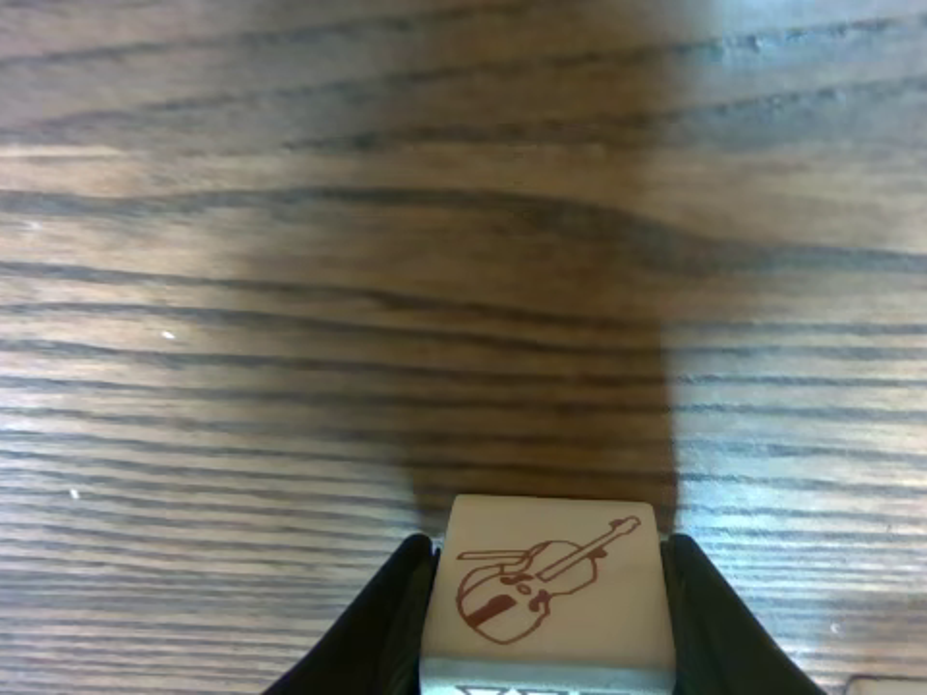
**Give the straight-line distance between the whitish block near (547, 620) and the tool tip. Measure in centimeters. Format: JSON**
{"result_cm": 1.7}

